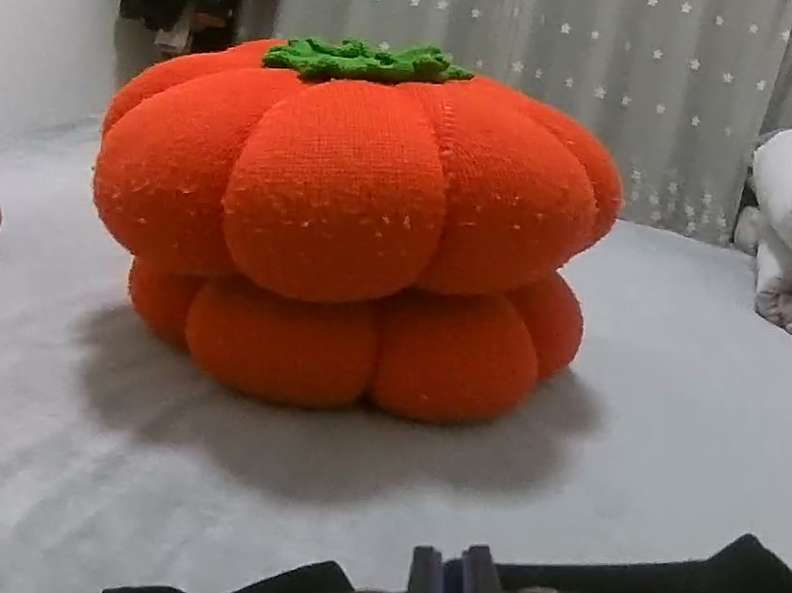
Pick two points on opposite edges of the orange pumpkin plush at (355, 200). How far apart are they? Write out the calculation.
Actual span ≈ 23.2 cm
Opposite edges: (331, 405), (374, 50)
Apparent span = sqrt((374 - 331)^2 + (405 - 50)^2) = 358 px
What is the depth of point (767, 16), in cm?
192.0
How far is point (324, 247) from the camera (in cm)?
36.5
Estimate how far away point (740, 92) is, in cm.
204.6
